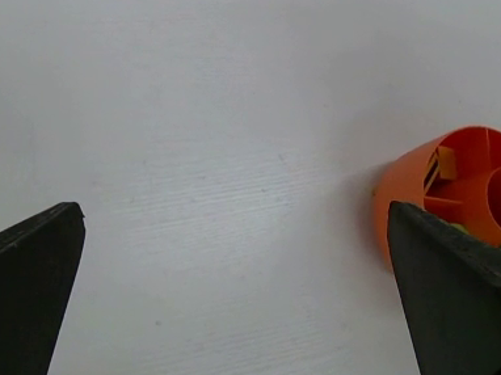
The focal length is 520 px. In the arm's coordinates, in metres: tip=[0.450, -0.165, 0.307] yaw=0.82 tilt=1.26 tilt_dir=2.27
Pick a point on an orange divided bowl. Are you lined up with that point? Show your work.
Orange divided bowl: at (464, 177)
Spot straight below the gripper: (121, 296)
Gap right in the image ~ 0.287 m
Gap up in the image ~ 0.102 m
Image right, in the arm's axes = (cos(yaw), sin(yaw)) = (cos(0.82), sin(0.82)) = (0.682, 0.731)
Image up, in the arm's axes = (-sin(yaw), cos(yaw)) = (-0.731, 0.682)
Move = gap right * image right + gap up * image up = 0.287 * (0.682, 0.731) + 0.102 * (-0.731, 0.682) = (0.121, 0.279) m
Target = tip + move = (0.450, -0.165) + (0.121, 0.279) = (0.571, 0.114) m
Length of the move = sqrt(0.121**2 + 0.279**2) = 0.304 m
Lined up (within 0.02 m)? 0.304 >= 0.02, so no
